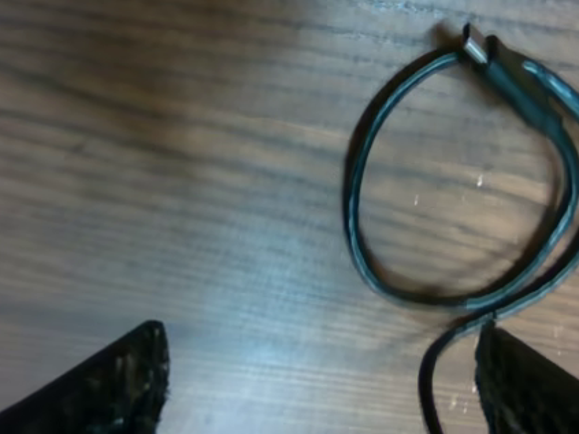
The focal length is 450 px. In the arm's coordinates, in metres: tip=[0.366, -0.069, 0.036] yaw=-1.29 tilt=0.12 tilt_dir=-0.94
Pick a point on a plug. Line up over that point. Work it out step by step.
Plug: at (478, 41)
Where the gripper would land: (310, 245)
Error right in the picture ≈ 0.043 m
Error up in the picture ≈ 0.058 m
Picture right, in the arm's axes = (cos(yaw), sin(yaw)) = (cos(-1.29), sin(-1.29)) = (0.277, -0.961)
Picture up, in the arm's axes = (-sin(yaw), cos(yaw)) = (0.961, 0.277)
Move = error right × picture right + error up × picture up = 0.043 × (0.277, -0.961) + 0.058 × (0.961, 0.277) = (0.068, -0.025) m
Target = tip + move = (0.366, -0.069) + (0.068, -0.025) = (0.434, -0.094) m
Distance to move = √(0.068² + (-0.025)²) = 0.072 m
Lined up before moving (within 0.02 m)? 0.072 ≥ 0.02, so no
